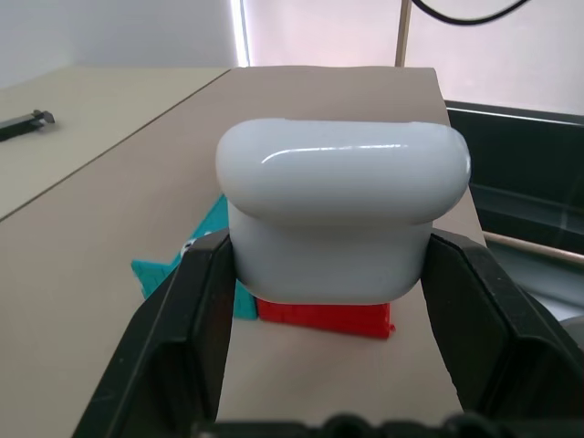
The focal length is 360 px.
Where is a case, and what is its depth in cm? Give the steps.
Location: (340, 223)
Opposite edges: (229, 210), (444, 214)
Size in the image = √((444 - 229)² + (214 - 210)²) = 215 px
Physical size ≈ 4.8 cm
Depth = focal length × physical size / size in the image = 360 × 4.8 / 215 = 8.0 cm
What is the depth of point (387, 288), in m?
0.088
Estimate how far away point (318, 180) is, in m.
0.069
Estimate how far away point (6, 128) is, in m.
0.435
